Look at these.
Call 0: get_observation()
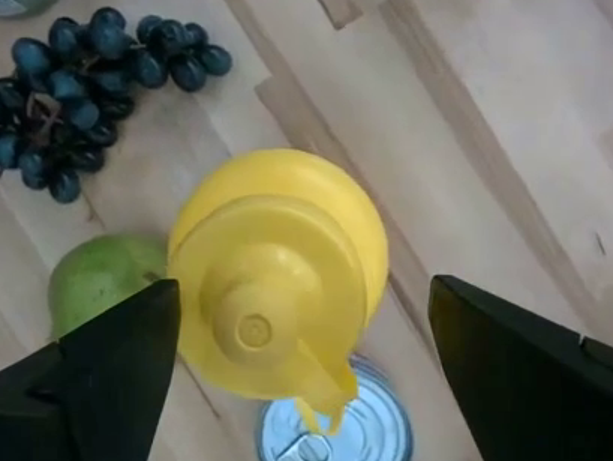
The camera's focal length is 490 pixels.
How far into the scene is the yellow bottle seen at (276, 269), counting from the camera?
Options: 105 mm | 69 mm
105 mm
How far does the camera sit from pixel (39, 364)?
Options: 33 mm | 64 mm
64 mm
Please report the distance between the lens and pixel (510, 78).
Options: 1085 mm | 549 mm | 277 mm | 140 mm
277 mm
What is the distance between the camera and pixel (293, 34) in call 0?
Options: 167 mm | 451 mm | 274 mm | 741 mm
274 mm
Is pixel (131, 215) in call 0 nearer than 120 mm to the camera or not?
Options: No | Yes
No
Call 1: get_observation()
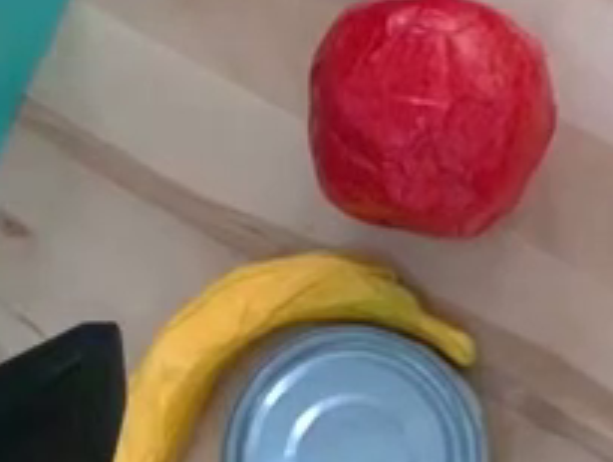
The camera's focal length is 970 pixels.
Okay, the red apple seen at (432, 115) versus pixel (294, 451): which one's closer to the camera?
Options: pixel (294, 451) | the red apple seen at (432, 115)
the red apple seen at (432, 115)
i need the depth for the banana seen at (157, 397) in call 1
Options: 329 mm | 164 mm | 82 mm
329 mm
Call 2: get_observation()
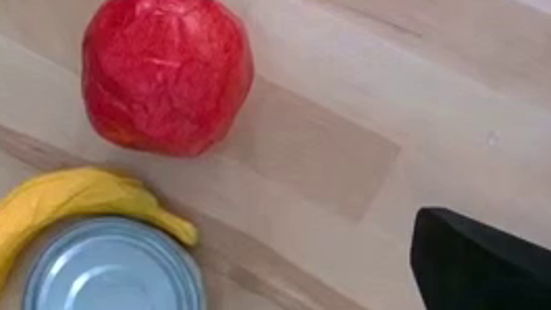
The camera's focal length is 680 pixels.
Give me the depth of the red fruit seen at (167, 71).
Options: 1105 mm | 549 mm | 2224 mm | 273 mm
273 mm
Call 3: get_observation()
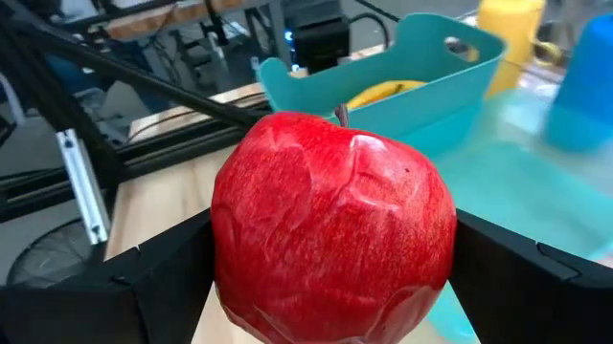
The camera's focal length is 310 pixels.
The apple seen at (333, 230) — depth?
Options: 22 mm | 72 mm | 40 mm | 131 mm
72 mm
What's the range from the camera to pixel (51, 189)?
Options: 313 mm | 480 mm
480 mm
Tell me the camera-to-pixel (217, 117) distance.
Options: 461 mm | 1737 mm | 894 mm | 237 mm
461 mm
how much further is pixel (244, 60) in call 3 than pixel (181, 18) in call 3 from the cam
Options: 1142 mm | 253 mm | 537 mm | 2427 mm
1142 mm
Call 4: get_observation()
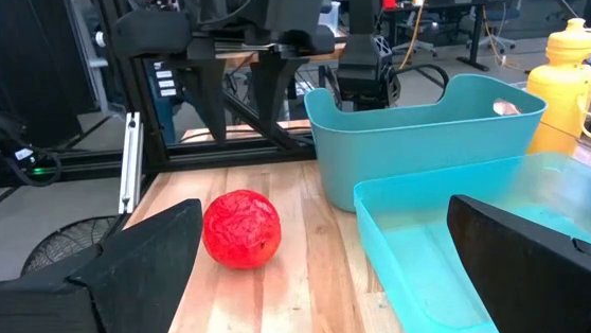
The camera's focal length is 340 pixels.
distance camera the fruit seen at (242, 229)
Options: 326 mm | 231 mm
326 mm
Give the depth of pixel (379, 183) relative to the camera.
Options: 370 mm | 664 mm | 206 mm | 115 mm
370 mm
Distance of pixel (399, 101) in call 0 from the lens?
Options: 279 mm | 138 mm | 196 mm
279 mm
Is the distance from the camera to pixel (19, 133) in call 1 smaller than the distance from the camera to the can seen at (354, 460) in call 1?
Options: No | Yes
No
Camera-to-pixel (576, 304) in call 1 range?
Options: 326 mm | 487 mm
326 mm
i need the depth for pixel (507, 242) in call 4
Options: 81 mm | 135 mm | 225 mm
81 mm
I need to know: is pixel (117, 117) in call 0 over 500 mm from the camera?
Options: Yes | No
No
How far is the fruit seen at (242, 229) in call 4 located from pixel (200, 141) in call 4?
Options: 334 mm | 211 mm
334 mm
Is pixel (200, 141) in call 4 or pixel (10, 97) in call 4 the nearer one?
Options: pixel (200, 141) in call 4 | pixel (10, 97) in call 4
pixel (200, 141) in call 4
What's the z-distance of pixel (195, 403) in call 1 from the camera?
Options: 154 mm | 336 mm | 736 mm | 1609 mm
336 mm
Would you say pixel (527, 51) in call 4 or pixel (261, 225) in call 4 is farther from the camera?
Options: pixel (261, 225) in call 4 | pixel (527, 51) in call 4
pixel (527, 51) in call 4
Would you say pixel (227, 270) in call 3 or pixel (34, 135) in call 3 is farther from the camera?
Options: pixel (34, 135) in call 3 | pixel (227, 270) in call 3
pixel (34, 135) in call 3
